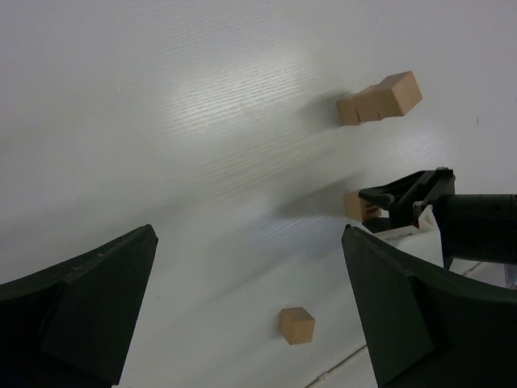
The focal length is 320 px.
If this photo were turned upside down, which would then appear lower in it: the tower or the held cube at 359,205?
The tower
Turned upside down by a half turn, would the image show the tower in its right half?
No
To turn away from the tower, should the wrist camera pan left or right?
Left
